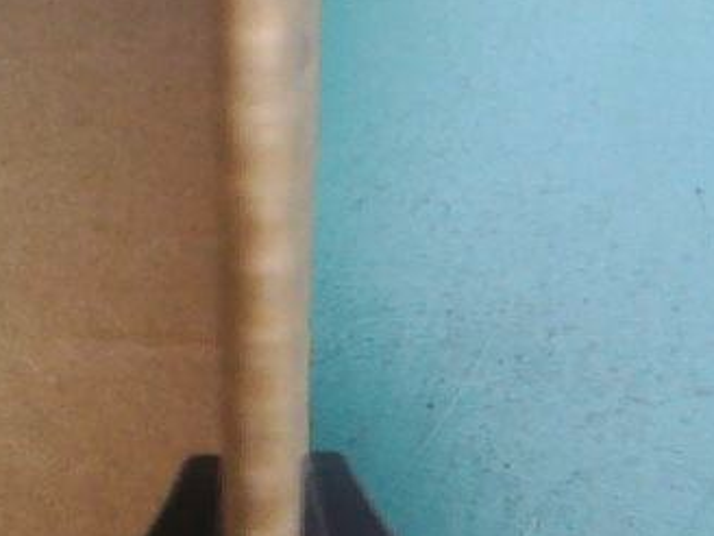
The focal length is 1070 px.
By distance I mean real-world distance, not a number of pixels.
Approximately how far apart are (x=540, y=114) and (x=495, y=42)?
35mm

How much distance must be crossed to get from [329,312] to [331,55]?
4.08 inches

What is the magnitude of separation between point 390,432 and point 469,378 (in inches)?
1.29

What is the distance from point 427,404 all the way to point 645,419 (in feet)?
0.23

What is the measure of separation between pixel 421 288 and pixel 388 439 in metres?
0.05

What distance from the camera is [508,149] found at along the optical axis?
399 millimetres

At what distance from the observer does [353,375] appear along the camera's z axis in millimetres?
378

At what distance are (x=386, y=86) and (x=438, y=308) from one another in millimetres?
90

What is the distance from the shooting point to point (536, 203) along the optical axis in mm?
391

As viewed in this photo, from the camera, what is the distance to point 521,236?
0.39 m

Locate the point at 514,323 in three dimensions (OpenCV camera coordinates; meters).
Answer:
(0.054, 0.019, 0.378)

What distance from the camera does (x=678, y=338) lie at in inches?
14.64

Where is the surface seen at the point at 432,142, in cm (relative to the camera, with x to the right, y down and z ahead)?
(2.8, -4.7, 40.3)

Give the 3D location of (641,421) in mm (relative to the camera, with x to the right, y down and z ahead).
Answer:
(92, 50, 365)

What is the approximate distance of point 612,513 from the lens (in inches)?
14.05

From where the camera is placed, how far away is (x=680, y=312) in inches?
14.73

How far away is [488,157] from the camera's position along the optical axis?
15.69 inches

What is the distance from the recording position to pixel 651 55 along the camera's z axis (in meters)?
0.40
